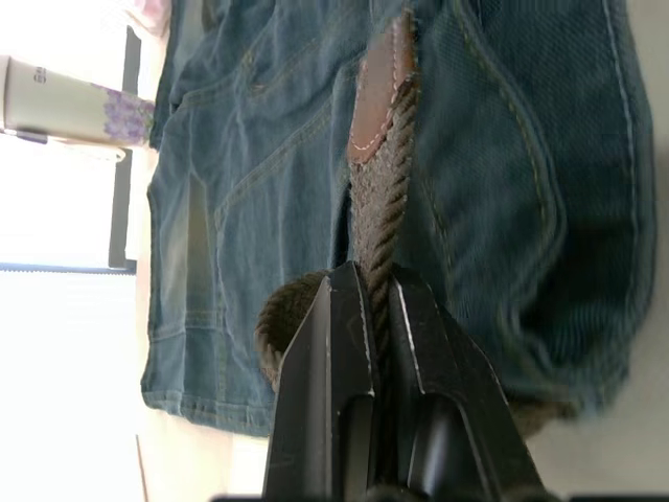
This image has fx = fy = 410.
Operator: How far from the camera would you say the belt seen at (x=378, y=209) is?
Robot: About 3.5 in from the camera.
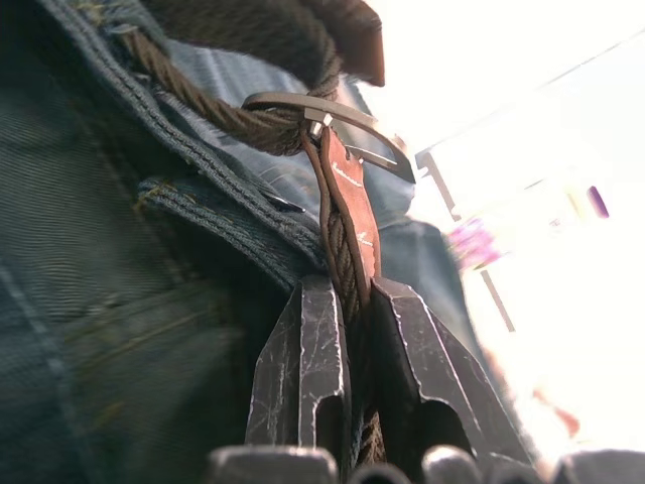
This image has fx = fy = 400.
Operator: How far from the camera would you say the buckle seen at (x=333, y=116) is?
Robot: About 4.0 in from the camera.
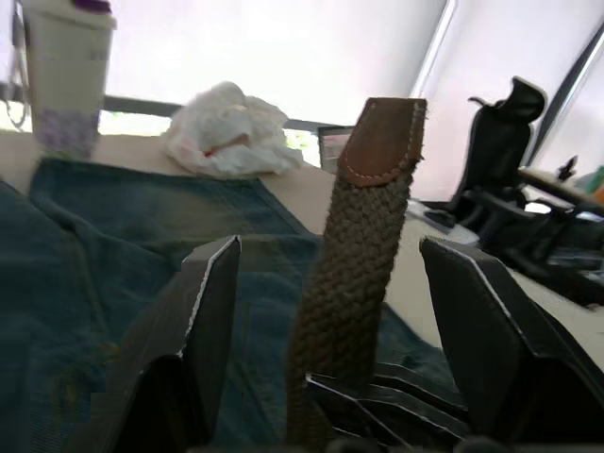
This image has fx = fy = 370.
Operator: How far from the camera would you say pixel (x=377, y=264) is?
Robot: About 4.6 in from the camera.
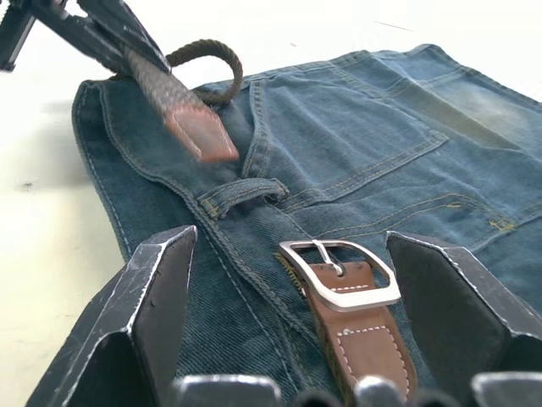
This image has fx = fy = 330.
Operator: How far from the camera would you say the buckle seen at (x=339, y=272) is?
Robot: About 5.6 in from the camera.
